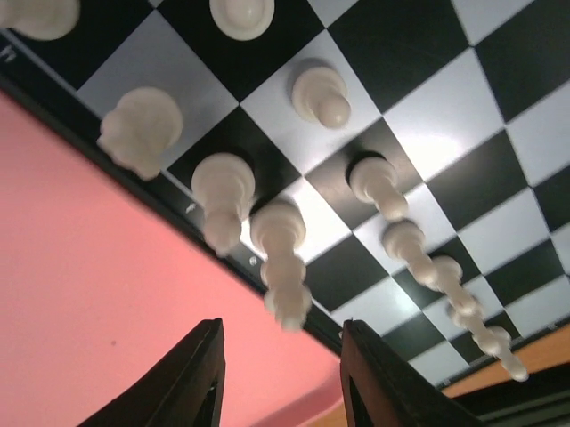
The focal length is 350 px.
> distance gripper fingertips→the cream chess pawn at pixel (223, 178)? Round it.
About 5 centimeters straight-line.
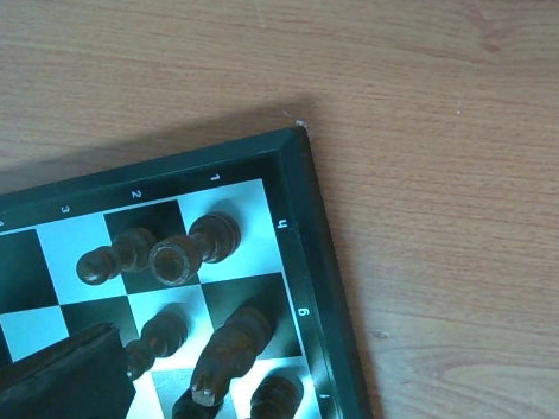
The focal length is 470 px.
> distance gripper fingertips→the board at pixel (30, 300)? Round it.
About 15 centimeters straight-line.
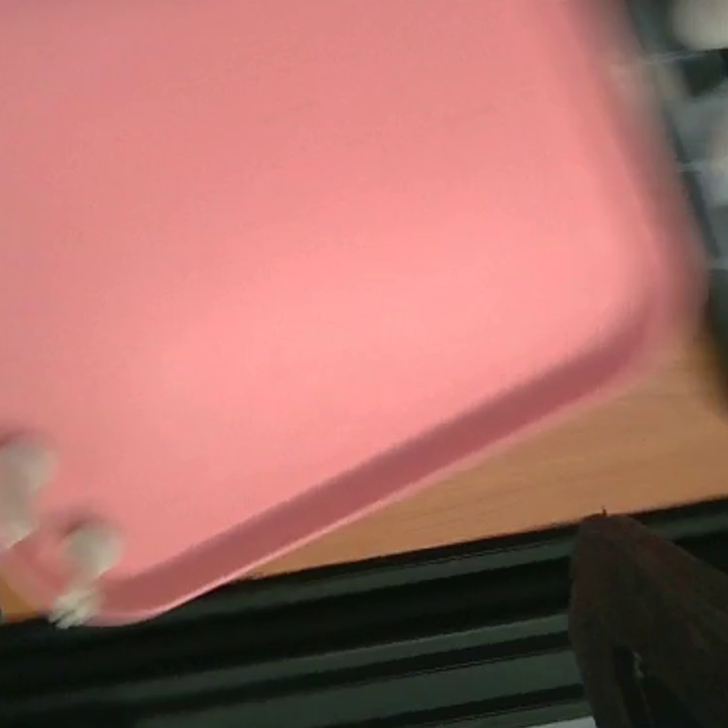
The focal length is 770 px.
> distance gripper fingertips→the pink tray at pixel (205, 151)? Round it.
About 13 centimeters straight-line.
